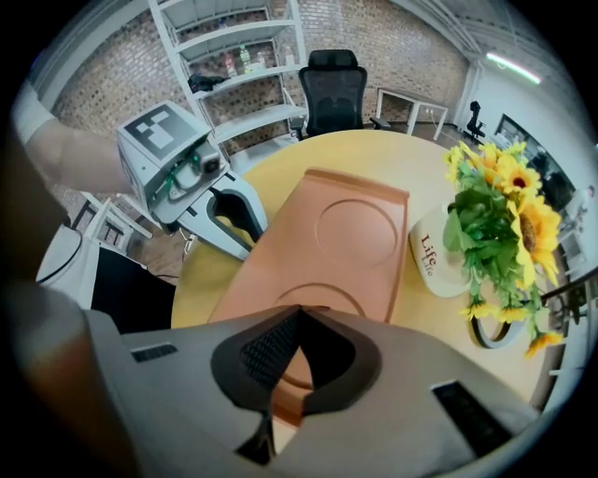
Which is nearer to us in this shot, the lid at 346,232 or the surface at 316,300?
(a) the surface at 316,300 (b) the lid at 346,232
(a)
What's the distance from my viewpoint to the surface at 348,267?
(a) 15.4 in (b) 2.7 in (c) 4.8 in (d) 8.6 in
(c)
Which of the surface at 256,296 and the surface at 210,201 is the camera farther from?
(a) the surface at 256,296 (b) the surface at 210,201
(b)
